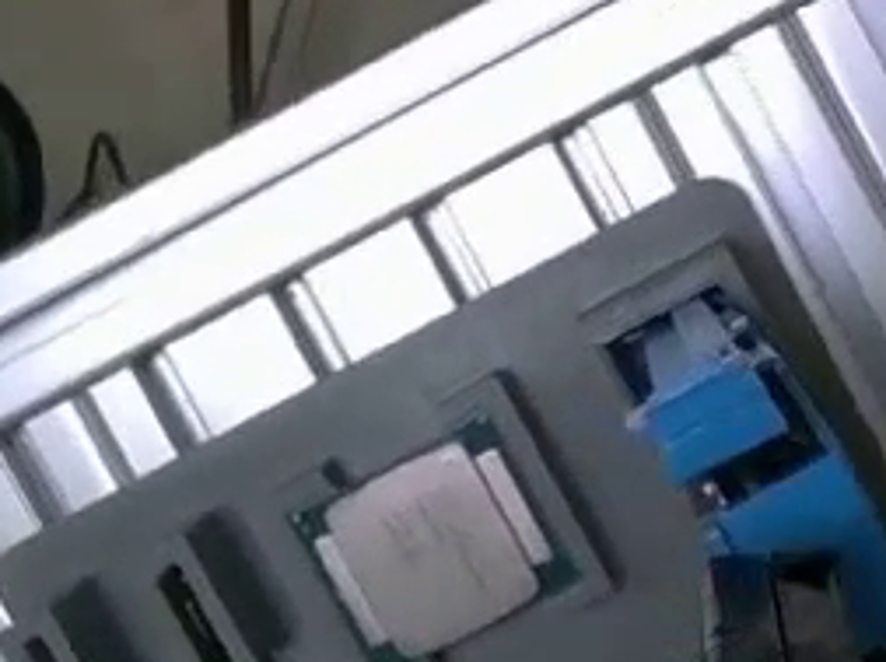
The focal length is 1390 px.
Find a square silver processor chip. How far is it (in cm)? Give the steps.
Location: (435, 544)
Opposite edges: (345, 594), (524, 504)
Size in the image = √((524 - 345)² + (594 - 504)²) = 200 px
Physical size ≈ 4.7 cm
Depth = focal length · physical size / size in the image = 1390 · 4.7 / 200 = 32.7 cm
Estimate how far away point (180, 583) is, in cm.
31.2
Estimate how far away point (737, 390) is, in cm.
18.2
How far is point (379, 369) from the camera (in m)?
0.332
